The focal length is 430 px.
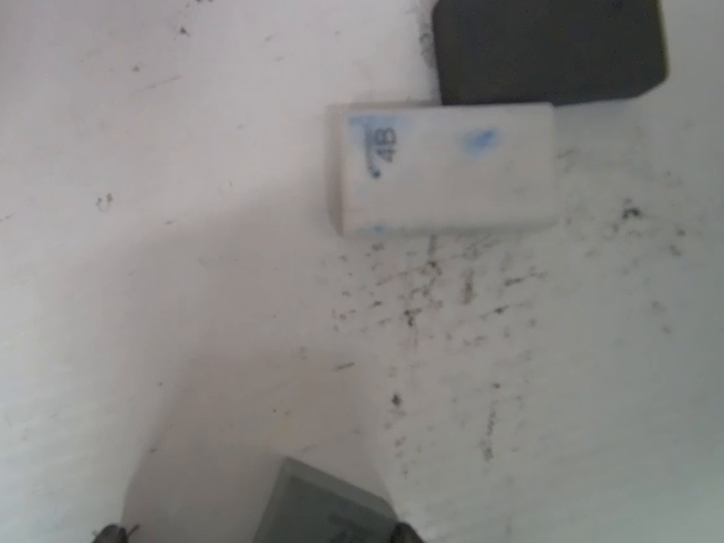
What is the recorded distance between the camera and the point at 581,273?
0.11 metres

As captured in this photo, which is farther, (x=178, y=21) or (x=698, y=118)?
(x=698, y=118)

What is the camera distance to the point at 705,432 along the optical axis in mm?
117

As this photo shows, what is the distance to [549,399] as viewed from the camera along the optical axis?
110 millimetres

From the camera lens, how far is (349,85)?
0.11 meters

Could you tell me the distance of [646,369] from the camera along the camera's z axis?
0.12m

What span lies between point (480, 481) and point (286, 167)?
0.261 feet

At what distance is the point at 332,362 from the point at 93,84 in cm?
8.1

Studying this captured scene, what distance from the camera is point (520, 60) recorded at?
106mm

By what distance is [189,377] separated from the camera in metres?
0.09

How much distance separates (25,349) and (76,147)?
4.5 cm

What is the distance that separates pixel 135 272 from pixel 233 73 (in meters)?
0.05

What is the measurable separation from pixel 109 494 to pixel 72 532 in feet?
0.04

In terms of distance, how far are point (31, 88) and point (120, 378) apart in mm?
66

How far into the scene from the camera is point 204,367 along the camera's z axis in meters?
0.09

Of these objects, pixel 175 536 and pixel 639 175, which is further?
pixel 639 175

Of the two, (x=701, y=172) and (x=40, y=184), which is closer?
(x=40, y=184)

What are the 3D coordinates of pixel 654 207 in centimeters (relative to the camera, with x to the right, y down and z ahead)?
(6.4, -1.3, 11.9)

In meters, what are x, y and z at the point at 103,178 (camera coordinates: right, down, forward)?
(-0.059, -0.020, 0.089)

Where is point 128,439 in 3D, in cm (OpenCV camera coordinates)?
(-5.2, 3.5, 8.6)

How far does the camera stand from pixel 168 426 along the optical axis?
0.09 meters
